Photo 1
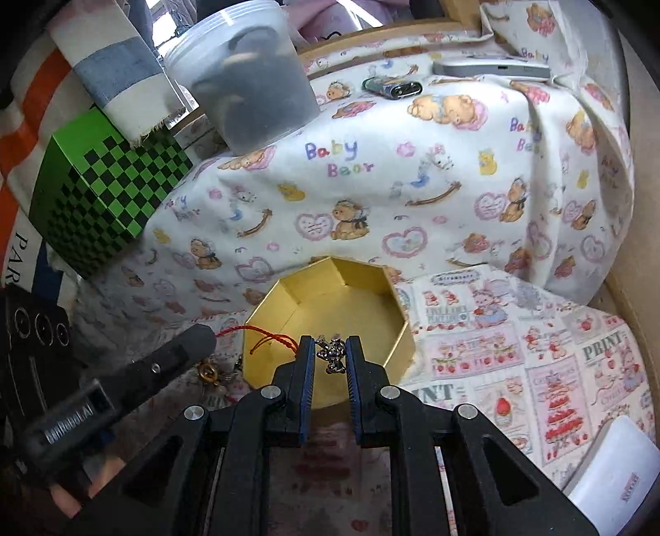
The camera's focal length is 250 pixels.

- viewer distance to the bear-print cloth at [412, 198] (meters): 0.153
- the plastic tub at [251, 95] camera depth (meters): 0.124
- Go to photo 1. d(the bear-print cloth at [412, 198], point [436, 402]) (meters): 0.132
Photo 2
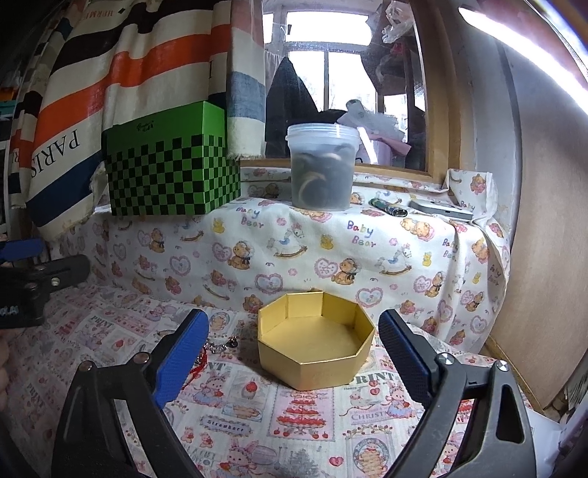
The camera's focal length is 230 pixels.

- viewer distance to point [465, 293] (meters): 0.256
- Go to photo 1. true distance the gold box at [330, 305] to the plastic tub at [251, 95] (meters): 0.178
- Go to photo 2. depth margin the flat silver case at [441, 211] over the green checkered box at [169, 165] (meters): 0.043
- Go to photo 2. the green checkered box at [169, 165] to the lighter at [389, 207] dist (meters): 0.274
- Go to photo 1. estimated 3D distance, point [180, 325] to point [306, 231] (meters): 0.236
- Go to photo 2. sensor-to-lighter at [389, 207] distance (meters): 0.269
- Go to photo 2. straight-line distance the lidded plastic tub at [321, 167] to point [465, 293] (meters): 0.270
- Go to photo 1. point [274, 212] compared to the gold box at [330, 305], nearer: point [274, 212]
